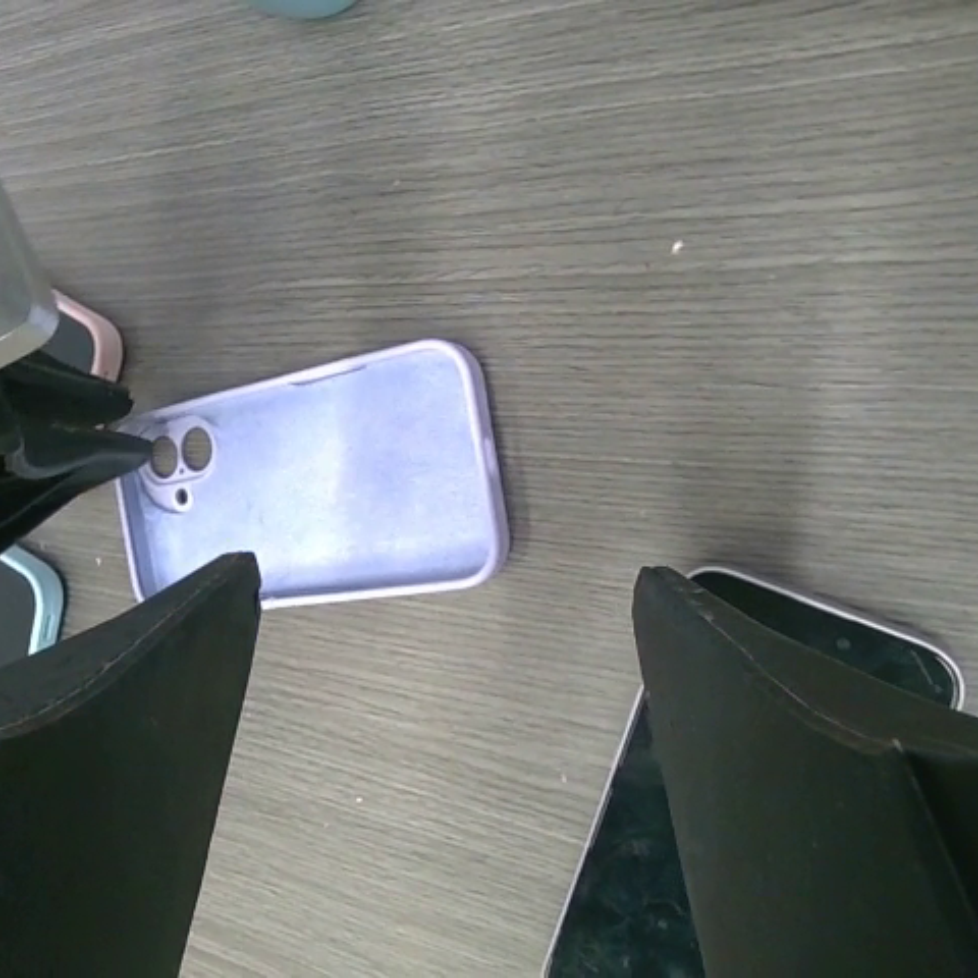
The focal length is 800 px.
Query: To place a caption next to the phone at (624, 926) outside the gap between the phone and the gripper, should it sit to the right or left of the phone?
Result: Right.
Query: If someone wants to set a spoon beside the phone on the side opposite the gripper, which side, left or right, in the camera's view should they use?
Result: Right.
